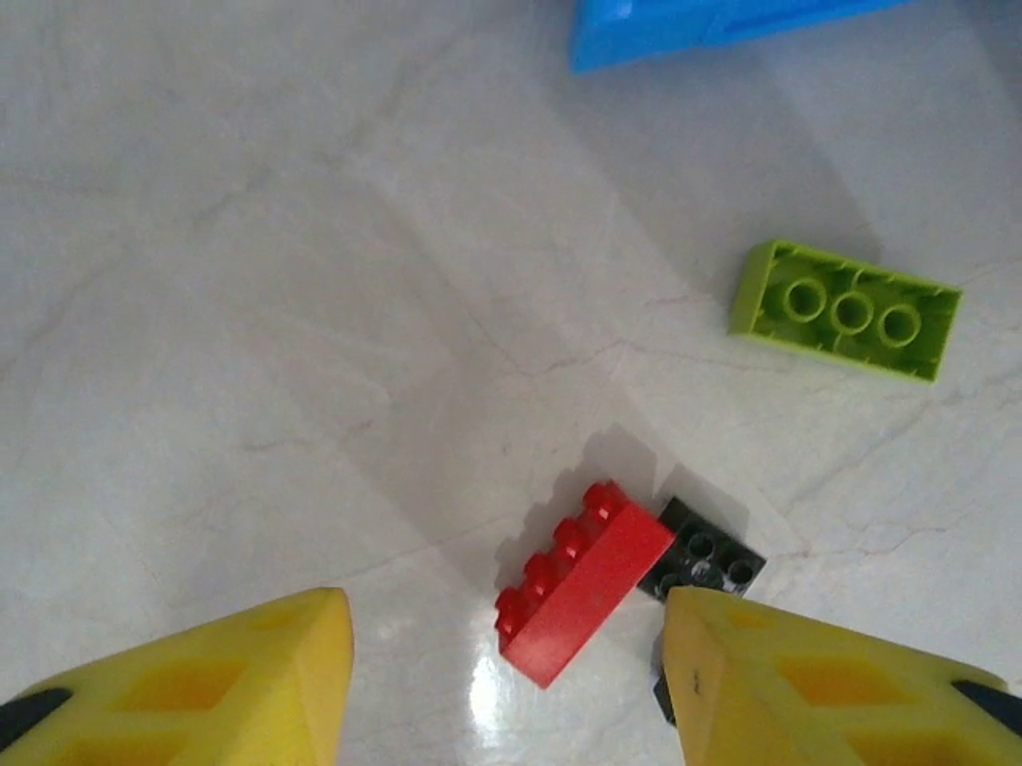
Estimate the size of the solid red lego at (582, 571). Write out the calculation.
Real size: about 6.3 cm
Edge pixels: (507, 660), (639, 506)
Size in pixels = sqrt((639 - 507)^2 + (660 - 506)^2) = 203 px
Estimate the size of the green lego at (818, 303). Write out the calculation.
Real size: about 6.6 cm
Edge pixels: (743, 282), (946, 339)
Size in pixels = sqrt((946 - 743)^2 + (339 - 282)^2) = 211 px
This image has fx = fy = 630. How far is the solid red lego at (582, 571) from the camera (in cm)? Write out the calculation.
Distance from the camera = focal length * real size / size in pixels = 630 * 6.3 / 203 = 19.6 cm
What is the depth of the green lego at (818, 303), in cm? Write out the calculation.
Distance from the camera = focal length * real size / size in pixels = 630 * 6.6 / 211 = 19.7 cm
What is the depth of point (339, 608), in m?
0.087
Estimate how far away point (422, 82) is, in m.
0.211
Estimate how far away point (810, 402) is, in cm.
22.2
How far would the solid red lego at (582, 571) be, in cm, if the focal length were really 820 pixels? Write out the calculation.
Distance from the camera = focal length * real size / size in pixels = 820 * 6.3 / 203 = 25.4 cm
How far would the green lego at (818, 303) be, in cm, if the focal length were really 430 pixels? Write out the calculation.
Distance from the camera = focal length * real size / size in pixels = 430 * 6.6 / 211 = 13.5 cm
